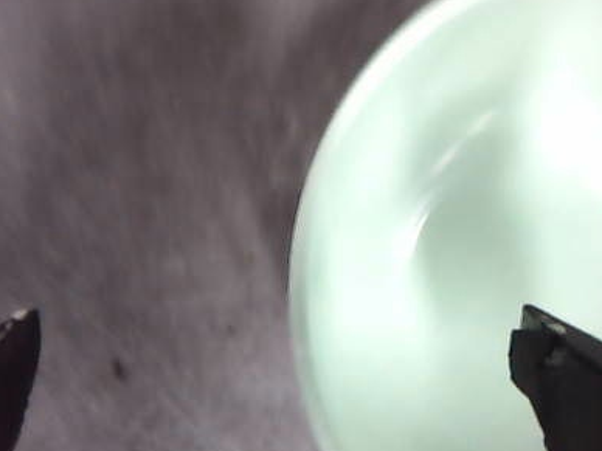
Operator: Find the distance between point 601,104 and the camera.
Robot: Depth: 18.3 centimeters.
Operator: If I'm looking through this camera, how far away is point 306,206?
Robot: Maybe 13.3 centimeters.
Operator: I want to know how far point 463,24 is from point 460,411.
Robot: Estimated: 9.9 centimeters.
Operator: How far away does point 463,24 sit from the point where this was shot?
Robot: I'd estimate 14.7 centimeters.
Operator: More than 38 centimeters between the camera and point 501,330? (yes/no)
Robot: no
